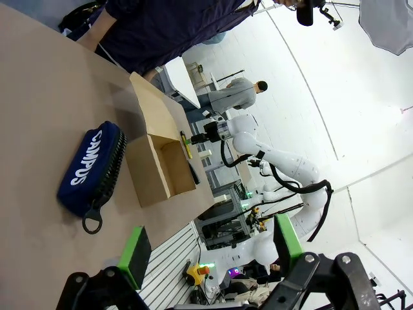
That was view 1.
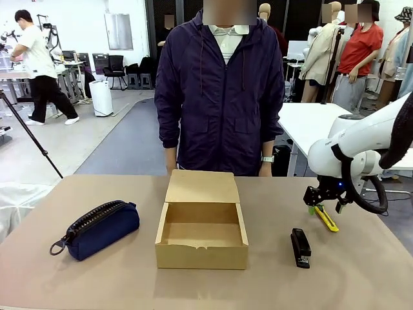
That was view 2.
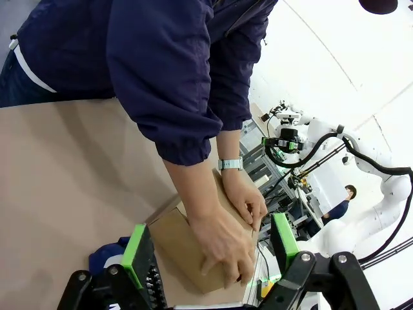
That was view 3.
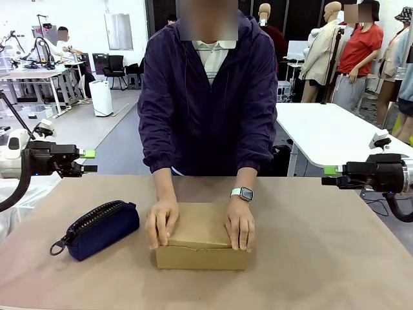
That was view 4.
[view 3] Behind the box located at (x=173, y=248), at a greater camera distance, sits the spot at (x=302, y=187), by 225 centimeters.
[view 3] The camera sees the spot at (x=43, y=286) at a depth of 20 centimeters.
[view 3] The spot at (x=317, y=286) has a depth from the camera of 9 centimeters.
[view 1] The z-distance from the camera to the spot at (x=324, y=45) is 366 centimeters.
